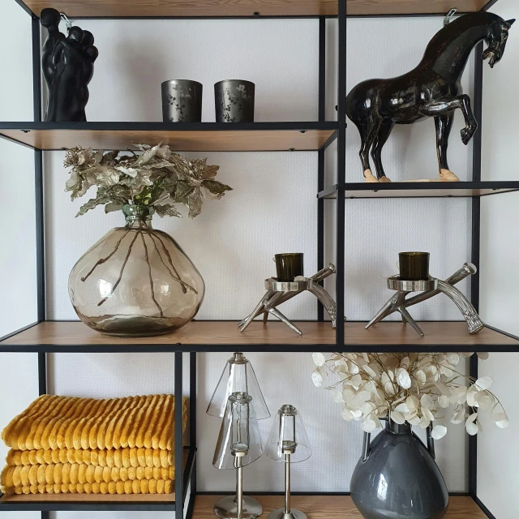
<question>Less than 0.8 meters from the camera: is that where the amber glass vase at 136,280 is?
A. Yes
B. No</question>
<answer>B</answer>
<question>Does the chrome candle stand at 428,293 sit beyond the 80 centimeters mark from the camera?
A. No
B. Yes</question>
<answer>B</answer>
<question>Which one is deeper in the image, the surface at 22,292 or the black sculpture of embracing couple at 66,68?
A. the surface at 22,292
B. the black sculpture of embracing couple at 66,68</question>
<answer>A</answer>
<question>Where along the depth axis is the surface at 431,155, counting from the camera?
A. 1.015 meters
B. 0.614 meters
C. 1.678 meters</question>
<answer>C</answer>
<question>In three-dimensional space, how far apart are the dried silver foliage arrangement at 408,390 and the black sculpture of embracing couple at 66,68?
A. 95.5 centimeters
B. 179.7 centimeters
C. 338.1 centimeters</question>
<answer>A</answer>
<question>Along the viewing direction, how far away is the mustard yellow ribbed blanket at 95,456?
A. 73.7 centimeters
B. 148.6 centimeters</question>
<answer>B</answer>
